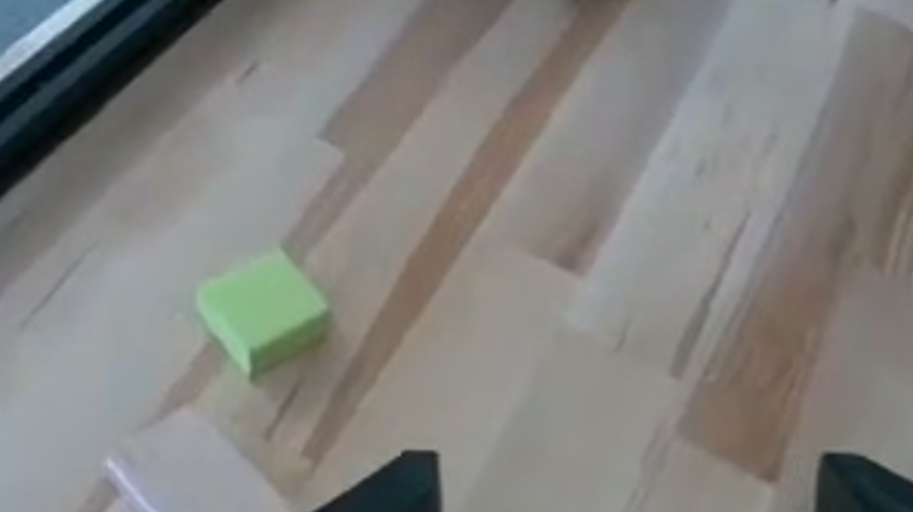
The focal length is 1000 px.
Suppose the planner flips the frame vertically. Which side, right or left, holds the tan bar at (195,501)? left
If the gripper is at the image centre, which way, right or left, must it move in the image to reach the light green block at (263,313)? left
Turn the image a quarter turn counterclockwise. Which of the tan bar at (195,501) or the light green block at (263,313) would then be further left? the light green block
